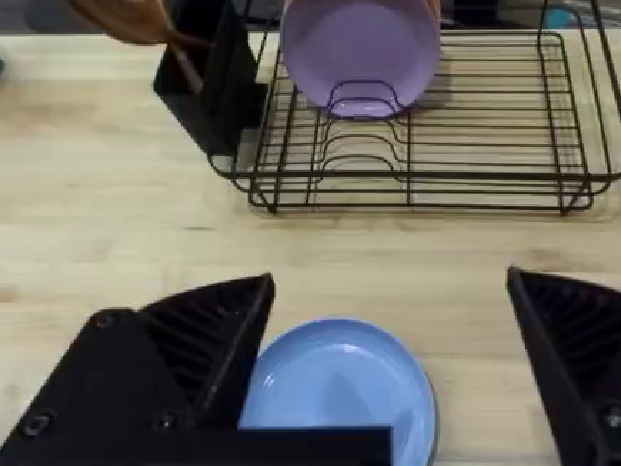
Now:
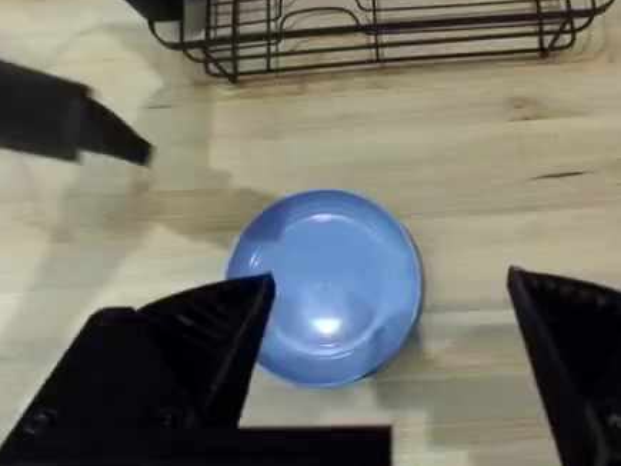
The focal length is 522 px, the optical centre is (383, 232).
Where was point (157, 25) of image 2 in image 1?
[214, 157]
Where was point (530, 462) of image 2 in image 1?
out of view
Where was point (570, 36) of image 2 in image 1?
[588, 198]
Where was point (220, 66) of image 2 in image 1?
[263, 197]
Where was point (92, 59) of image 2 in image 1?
[147, 181]
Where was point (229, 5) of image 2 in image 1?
[278, 147]
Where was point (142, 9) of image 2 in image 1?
[202, 144]
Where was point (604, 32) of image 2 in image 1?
[620, 199]
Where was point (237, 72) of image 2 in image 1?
[277, 203]
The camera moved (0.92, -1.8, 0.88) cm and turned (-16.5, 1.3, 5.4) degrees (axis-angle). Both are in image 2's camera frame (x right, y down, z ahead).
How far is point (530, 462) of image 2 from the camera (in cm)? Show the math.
Match in image 1: out of view, so can't triangulate
Estimated depth ≈ 45.3 cm
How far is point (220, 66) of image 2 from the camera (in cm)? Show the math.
Match in image 1: (263, 197)
Lens distortion: small
With the camera's turn undone = (263, 197) rotated by (16.5, -1.3, -5.4) degrees = (232, 51)
Parallax in y = 51 - 66 = -15 px
Pixels from centre = 51 - 232 = -181 px
Depth = (focal length * move down - pixels from centre * move ahead) / parallax = (522 * (-1.8) - (-181) * 0.88) / (-15) = (-939.6 - (-159.28)) / (-15) = -780.32 / (-15) = 52.0 cm
